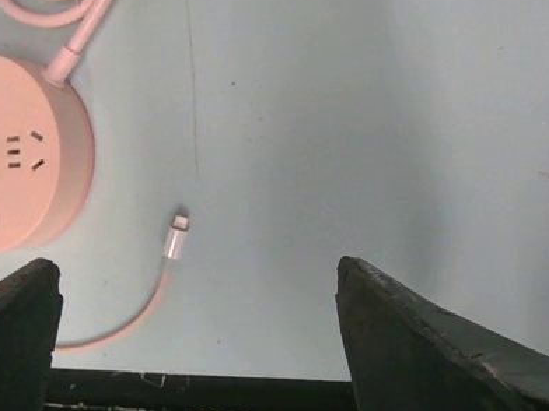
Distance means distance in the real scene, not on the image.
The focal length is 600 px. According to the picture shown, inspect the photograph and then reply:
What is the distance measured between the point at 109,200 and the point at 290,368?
11.9 centimetres

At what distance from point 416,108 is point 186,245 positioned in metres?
0.119

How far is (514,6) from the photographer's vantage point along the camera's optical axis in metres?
0.240

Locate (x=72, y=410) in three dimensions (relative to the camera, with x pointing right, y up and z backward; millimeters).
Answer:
(-109, -111, -313)

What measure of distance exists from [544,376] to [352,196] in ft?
0.596

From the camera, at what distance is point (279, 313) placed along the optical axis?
27.4 cm

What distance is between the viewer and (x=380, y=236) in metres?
0.259

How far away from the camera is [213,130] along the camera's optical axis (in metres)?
0.278

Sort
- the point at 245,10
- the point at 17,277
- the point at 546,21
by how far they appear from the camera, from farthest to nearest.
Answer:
the point at 245,10
the point at 546,21
the point at 17,277

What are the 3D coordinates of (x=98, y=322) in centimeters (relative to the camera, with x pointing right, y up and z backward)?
(-9.1, -6.0, -30.1)

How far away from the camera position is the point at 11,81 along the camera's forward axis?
0.276 metres

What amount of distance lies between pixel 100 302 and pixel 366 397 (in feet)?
0.672

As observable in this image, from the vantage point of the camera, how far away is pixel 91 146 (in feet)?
0.960

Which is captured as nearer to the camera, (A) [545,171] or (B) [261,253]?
(A) [545,171]

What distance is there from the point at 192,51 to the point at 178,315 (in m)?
0.126

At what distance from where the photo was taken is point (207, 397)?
0.950ft

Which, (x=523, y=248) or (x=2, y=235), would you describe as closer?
(x=523, y=248)

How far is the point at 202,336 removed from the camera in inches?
11.23

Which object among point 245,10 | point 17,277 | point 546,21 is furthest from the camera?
point 245,10

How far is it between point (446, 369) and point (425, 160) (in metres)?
0.174

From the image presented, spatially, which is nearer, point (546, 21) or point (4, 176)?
point (546, 21)

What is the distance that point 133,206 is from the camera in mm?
292

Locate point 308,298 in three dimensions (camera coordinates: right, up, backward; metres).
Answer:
(0.014, -0.041, -0.270)
